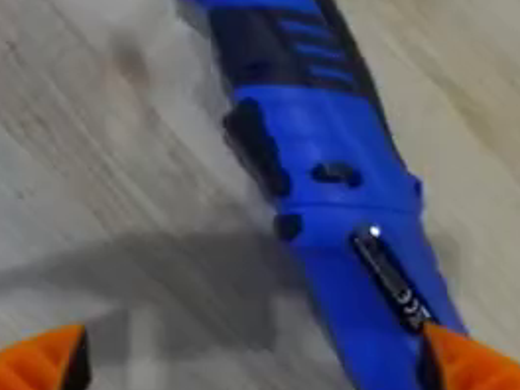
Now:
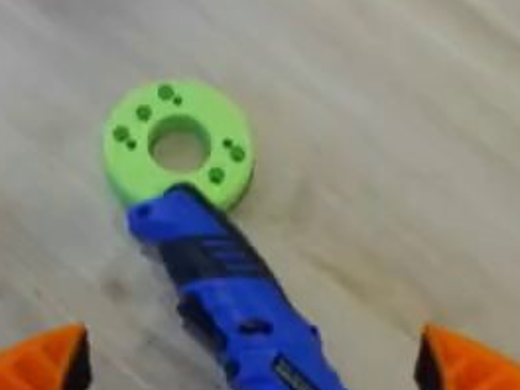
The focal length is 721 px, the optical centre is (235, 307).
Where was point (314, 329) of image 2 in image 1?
[417, 185]
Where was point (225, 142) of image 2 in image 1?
out of view
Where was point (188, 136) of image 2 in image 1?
out of view
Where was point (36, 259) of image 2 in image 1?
out of view
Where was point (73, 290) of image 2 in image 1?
[70, 56]
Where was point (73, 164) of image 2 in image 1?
out of view
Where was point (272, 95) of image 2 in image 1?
out of view
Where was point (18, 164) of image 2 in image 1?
out of view
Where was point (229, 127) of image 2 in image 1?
out of view
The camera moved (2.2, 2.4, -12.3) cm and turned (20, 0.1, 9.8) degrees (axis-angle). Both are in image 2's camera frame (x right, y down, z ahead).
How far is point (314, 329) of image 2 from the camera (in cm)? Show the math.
Match in image 1: (417, 185)
Lens distortion: small
Corrected for the turn = (417, 185) rotated by (-20, -0.1, -9.8) degrees = (413, 409)
Parallax in x = 413 - 314 = 99 px
Pixels from centre = 413 - 235 = 178 px
Depth = (focal length × move right - pixels from centre × move ahead) / parallax = (721 × 2.2 - 178 × (-12.3)) / 99 = (1586.2 - (-2189.4)) / 99 = 3775.6 / 99 = 38.1 cm
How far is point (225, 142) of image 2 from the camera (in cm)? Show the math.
Match in image 1: out of view, so can't triangulate
Depth ≈ 41.9 cm
